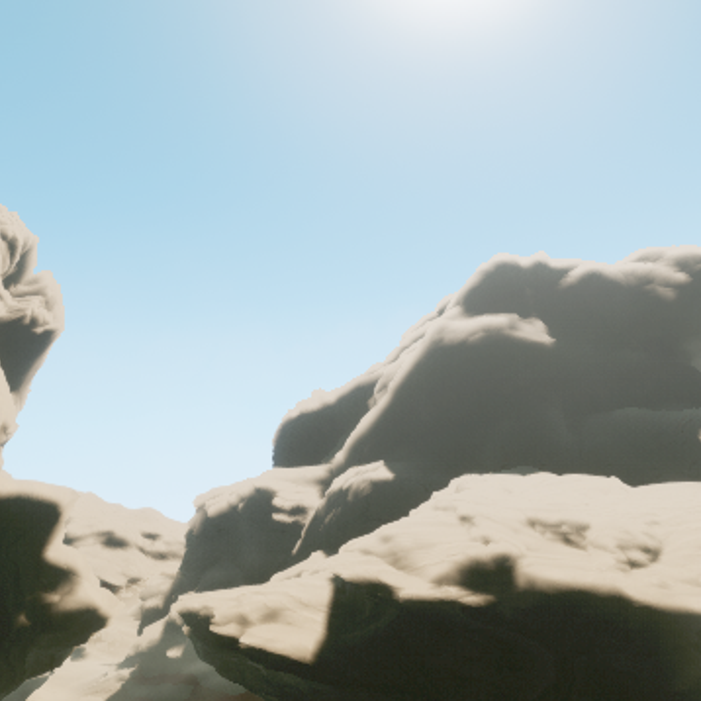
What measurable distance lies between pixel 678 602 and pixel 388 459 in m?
38.9

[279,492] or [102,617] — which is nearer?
[102,617]

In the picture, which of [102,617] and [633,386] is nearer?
[102,617]

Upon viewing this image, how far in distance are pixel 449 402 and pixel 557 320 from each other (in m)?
18.0

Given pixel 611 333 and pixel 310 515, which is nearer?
pixel 310 515

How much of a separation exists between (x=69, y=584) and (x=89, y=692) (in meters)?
44.4

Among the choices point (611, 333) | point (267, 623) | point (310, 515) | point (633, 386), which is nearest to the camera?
point (267, 623)

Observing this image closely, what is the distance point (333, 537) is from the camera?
58166 millimetres

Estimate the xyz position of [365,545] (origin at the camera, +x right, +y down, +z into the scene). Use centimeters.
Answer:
(69, 1037, 3429)

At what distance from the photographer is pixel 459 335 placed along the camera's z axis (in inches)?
2781

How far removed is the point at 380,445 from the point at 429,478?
1007 cm

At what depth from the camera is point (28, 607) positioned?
22145 millimetres

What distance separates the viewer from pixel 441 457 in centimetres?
6435

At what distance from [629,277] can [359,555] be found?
61355 millimetres

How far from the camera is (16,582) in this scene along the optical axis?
2222 cm

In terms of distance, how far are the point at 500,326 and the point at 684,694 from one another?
153 ft

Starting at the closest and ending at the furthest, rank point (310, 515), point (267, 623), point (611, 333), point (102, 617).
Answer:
1. point (102, 617)
2. point (267, 623)
3. point (310, 515)
4. point (611, 333)

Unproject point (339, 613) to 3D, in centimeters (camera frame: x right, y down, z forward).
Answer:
(-64, 1339, 3283)

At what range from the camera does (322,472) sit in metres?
74.6

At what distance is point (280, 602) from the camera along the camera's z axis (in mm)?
32847

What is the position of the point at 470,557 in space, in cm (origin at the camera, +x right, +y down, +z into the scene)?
(572, 991, 3126)

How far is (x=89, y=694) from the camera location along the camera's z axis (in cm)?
5840

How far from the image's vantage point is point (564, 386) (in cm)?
6808
